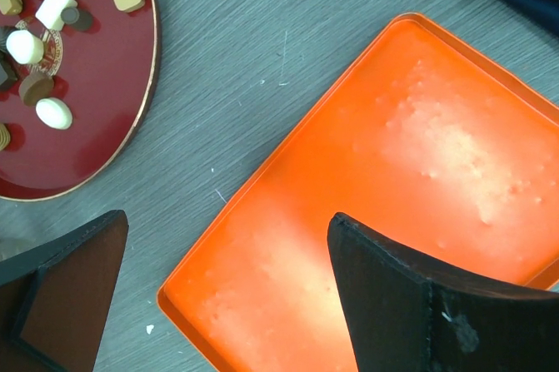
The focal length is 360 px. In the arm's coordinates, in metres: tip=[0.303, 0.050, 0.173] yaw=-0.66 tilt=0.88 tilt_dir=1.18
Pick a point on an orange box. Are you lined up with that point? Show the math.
Orange box: at (431, 149)
Where the gripper would land if it went straight down: (286, 191)
Gap right in the picture ≈ 0.109 m
Gap up in the picture ≈ 0.034 m
Picture right, in the arm's axes = (cos(yaw), sin(yaw)) = (cos(-0.66), sin(-0.66)) = (0.790, -0.613)
Picture up, in the arm's axes = (-sin(yaw), cos(yaw)) = (0.613, 0.790)
Move = gap right · picture right + gap up · picture up = 0.109 · (0.790, -0.613) + 0.034 · (0.613, 0.790) = (0.107, -0.040) m
New position = tip + move = (0.303, 0.050) + (0.107, -0.040) = (0.410, 0.010) m
Length of the move = √(0.107² + (-0.040)²) = 0.114 m
Lined up (within 0.02 m)? 0.114 ≥ 0.02, so no
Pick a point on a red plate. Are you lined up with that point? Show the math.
Red plate: at (102, 60)
Where the gripper would land if it went straight down: (286, 191)
Gap right in the picture ≈ -0.173 m
Gap up in the picture ≈ 0.122 m
Picture right, in the arm's axes = (cos(yaw), sin(yaw)) = (cos(-0.66), sin(-0.66)) = (0.790, -0.613)
Picture up, in the arm's axes = (-sin(yaw), cos(yaw)) = (0.613, 0.790)
Move = gap right · picture right + gap up · picture up = -0.173 · (0.790, -0.613) + 0.122 · (0.613, 0.790) = (-0.062, 0.202) m
New position = tip + move = (0.303, 0.050) + (-0.062, 0.202) = (0.241, 0.252) m
Length of the move = √((-0.062)² + 0.202²) = 0.211 m
Lined up (within 0.02 m)? 0.211 ≥ 0.02, so no
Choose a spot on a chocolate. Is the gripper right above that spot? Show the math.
Chocolate: at (77, 17)
Where the gripper would land if it went straight down: (286, 191)
Gap right in the picture ≈ -0.185 m
Gap up in the picture ≈ 0.157 m
Picture right, in the arm's axes = (cos(yaw), sin(yaw)) = (cos(-0.66), sin(-0.66)) = (0.790, -0.613)
Picture up, in the arm's axes = (-sin(yaw), cos(yaw)) = (0.613, 0.790)
Move = gap right · picture right + gap up · picture up = -0.185 · (0.790, -0.613) + 0.157 · (0.613, 0.790) = (-0.050, 0.237) m
New position = tip + move = (0.303, 0.050) + (-0.050, 0.237) = (0.253, 0.287) m
Length of the move = √((-0.050)² + 0.237²) = 0.242 m
Lined up (within 0.02 m)? 0.242 ≥ 0.02, so no
